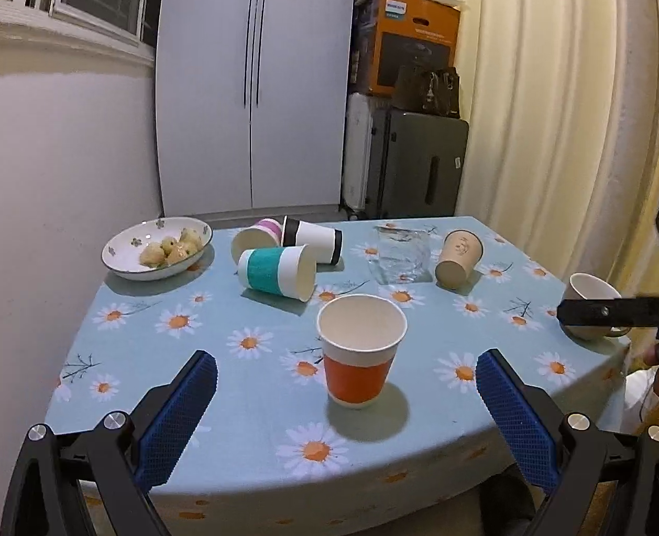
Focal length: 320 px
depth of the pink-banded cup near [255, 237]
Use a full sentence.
The range from the camera to the pink-banded cup near [255, 237] is 45.7cm.

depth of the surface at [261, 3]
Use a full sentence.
The range from the camera to the surface at [261, 3] is 117.1cm.

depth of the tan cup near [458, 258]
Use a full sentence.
The range from the camera to the tan cup near [458, 258] is 44.9cm.

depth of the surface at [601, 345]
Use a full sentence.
The range from the camera to the surface at [601, 345] is 34.4cm.

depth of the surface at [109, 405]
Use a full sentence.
The range from the camera to the surface at [109, 405] is 25.4cm.

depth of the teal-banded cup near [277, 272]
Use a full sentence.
The range from the camera to the teal-banded cup near [277, 272] is 40.1cm.

